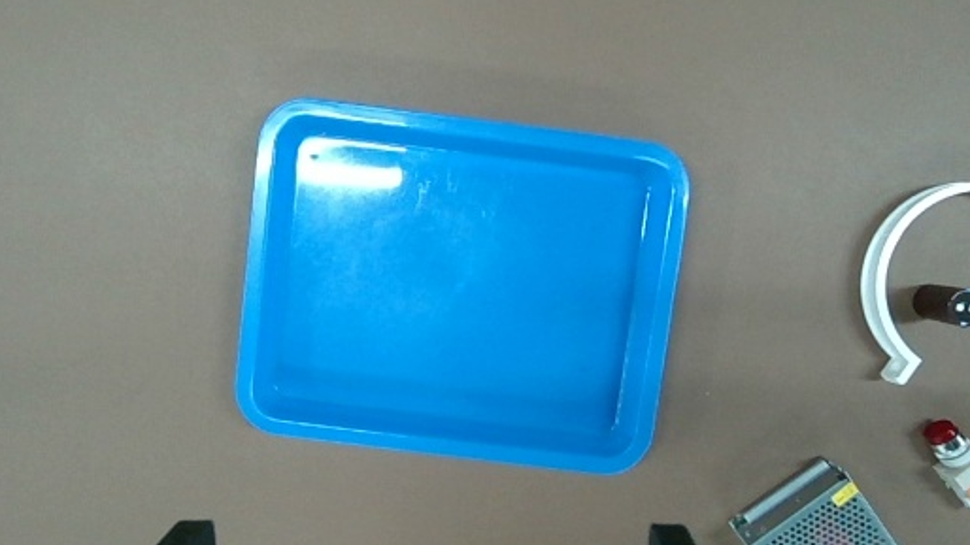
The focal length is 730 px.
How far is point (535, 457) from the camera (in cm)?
58.5
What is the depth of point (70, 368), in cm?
59.9
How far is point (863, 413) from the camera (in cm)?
61.8
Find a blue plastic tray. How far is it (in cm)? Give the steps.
Pixel: (461, 280)
Edges: (247, 261), (671, 314)
Size in pixels = √((671 - 247)² + (314 - 261)²) = 427 px
Physical size ≈ 33.3 cm
Depth = focal length × physical size / size in pixels = 730 × 33.3 / 427 = 56.9 cm
